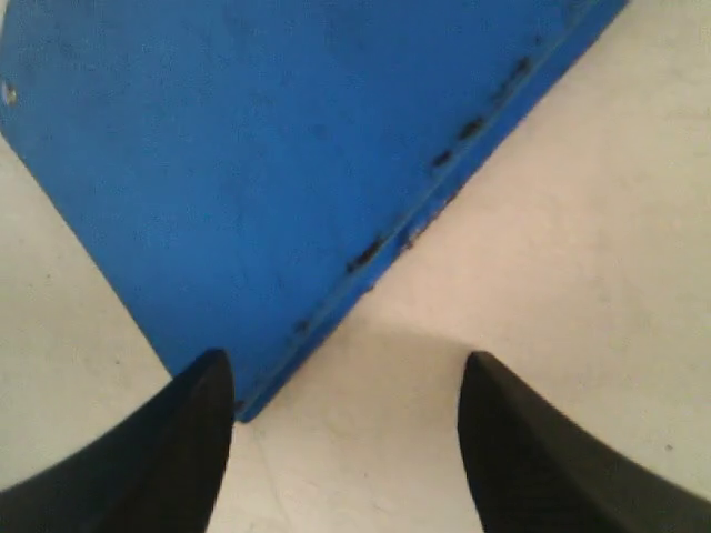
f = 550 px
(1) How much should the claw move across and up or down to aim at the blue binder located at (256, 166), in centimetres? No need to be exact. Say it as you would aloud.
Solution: Two centimetres to the left, then four centimetres up
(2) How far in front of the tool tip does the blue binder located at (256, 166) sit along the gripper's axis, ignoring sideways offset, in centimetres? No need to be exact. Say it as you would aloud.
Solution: Four centimetres
